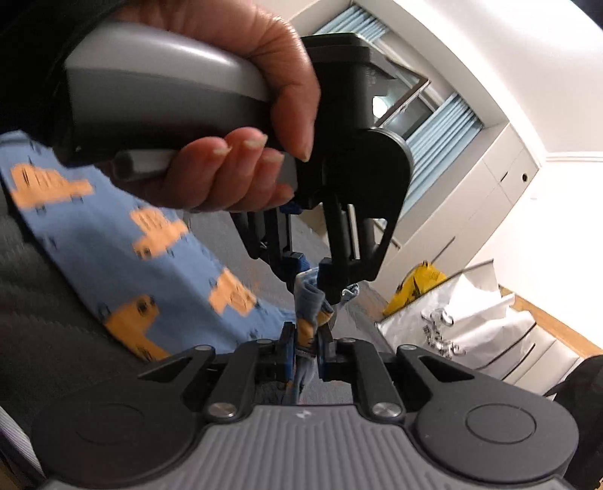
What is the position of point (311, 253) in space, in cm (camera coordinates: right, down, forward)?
(1.7, -2.0, 82.6)

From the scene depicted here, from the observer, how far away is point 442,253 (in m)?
2.034

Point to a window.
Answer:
[409,118]

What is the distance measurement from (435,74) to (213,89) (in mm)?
3024

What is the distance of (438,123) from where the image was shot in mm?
2219

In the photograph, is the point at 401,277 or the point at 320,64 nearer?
the point at 320,64

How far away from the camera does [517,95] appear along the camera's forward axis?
166.7 cm

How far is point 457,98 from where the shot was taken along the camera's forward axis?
2.156 meters

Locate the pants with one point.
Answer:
(158, 271)

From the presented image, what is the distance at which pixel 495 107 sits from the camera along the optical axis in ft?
5.994

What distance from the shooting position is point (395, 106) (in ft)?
6.781

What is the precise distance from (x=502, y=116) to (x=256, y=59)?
2.811 meters

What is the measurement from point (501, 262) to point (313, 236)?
4.901ft

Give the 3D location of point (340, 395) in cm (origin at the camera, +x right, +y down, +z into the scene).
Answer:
(3.2, 12.5, 23.7)

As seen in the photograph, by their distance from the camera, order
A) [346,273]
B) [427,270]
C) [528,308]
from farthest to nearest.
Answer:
[528,308]
[427,270]
[346,273]

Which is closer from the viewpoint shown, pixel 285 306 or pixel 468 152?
pixel 285 306

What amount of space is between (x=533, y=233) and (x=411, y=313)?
167.7 centimetres

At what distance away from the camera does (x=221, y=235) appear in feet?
1.123

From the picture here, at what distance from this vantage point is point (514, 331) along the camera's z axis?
505mm
